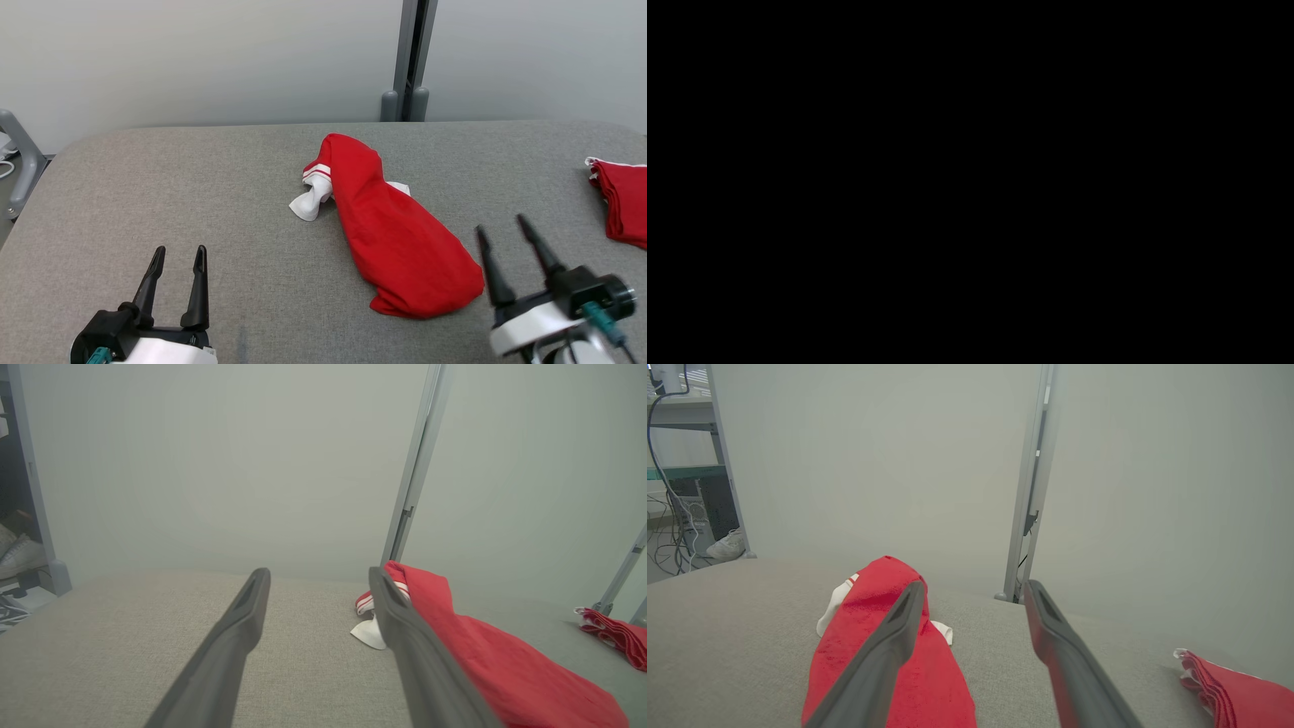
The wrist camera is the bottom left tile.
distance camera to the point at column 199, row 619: 13 in
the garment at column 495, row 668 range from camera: 10 in
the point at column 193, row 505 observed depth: 26 in
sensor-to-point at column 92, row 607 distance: 13 in
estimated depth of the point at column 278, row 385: 23 in
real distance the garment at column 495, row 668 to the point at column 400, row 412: 25 in
